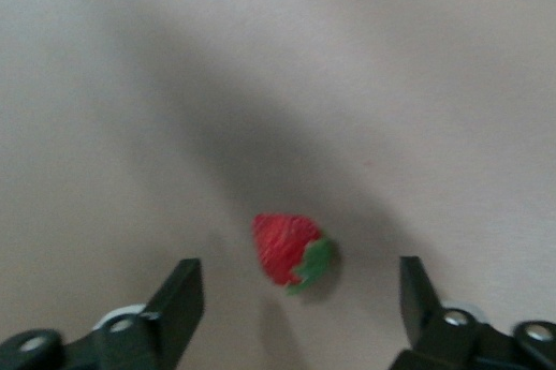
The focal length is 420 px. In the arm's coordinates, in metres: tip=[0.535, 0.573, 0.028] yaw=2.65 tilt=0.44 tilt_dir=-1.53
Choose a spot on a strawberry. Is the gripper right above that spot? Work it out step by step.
Strawberry: at (291, 252)
Going straight down, the gripper lands at: (305, 273)
Error right in the image ≈ -0.005 m
Error up in the image ≈ 0.009 m
Image right, in the arm's axes = (cos(yaw), sin(yaw)) = (cos(2.65), sin(2.65)) = (-0.882, 0.472)
Image up, in the arm's axes = (-sin(yaw), cos(yaw)) = (-0.472, -0.882)
Move = error right * image right + error up * image up = -0.005 * (-0.882, 0.472) + 0.009 * (-0.472, -0.882) = (0.000, -0.010) m
Goal = tip + move = (0.535, 0.573) + (0.000, -0.010) = (0.535, 0.563) m
Distance to move = sqrt(0.000^2 + (-0.010)^2) = 0.010 m
Lined up (within 0.02 m)? 0.010 < 0.02, so yes
